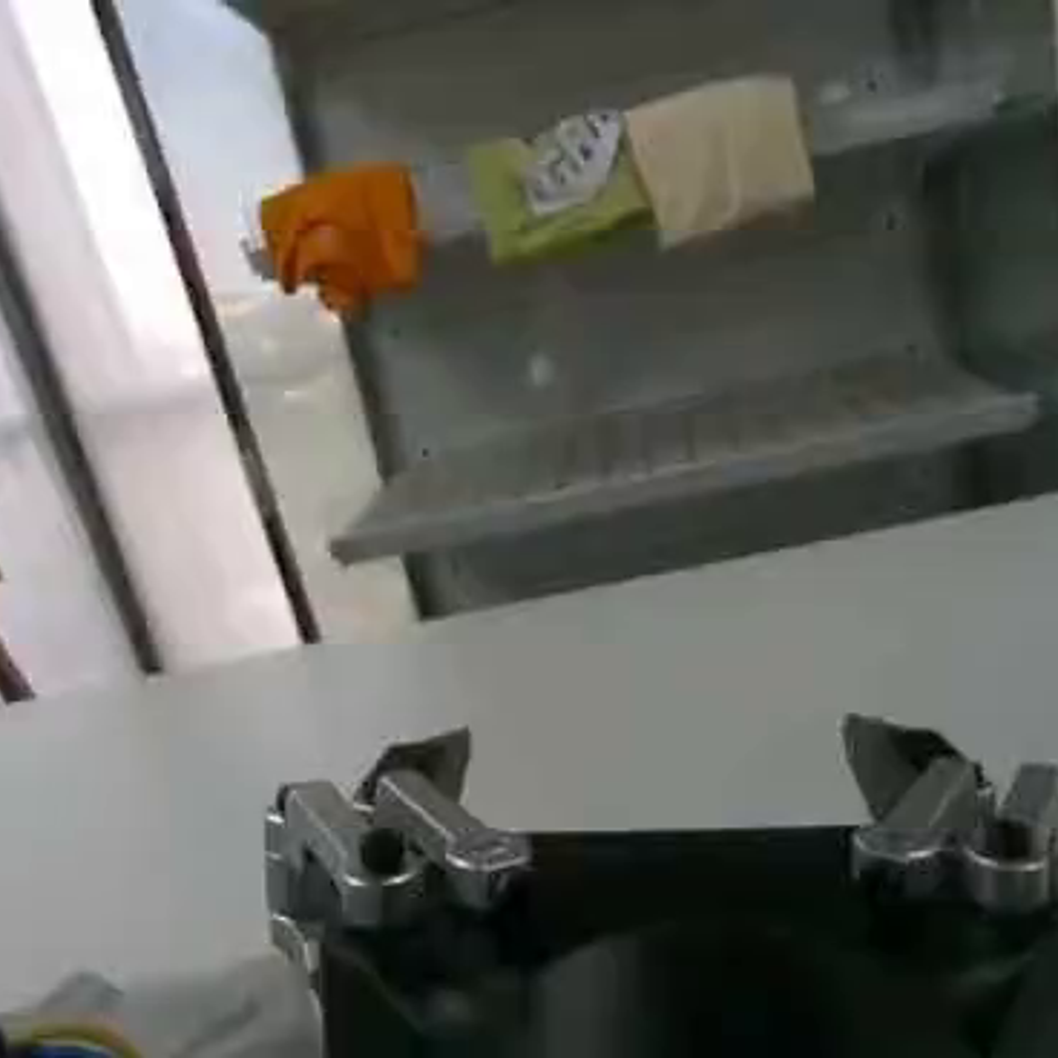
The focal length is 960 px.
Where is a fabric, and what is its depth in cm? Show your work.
Pixel: (717, 136)
Edges: (644, 180), (800, 128)
Span in pixels = sqrt((800 - 644)^2 + (180 - 128)^2) = 164 px
Real span ≈ 18.5 cm
Distance = focal length * real span / span in pixels = 960 * 18.5 / 164 = 108.3 cm
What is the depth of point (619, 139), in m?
1.087
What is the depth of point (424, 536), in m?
1.202
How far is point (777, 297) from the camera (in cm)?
148.6
